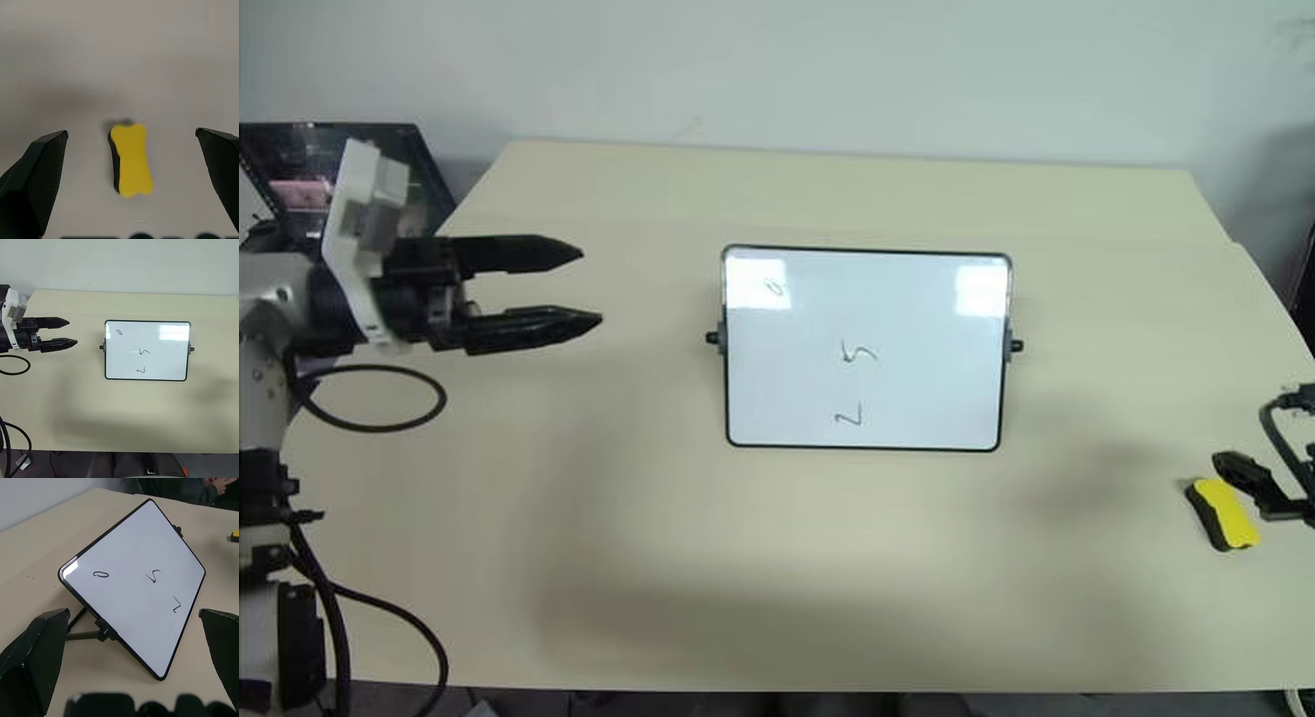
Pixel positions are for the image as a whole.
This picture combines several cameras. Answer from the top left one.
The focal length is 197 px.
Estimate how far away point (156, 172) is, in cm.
20.0
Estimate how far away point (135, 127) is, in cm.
20.0
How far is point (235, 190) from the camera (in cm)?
7.1
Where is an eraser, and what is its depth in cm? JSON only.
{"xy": [131, 160], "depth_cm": 18.8}
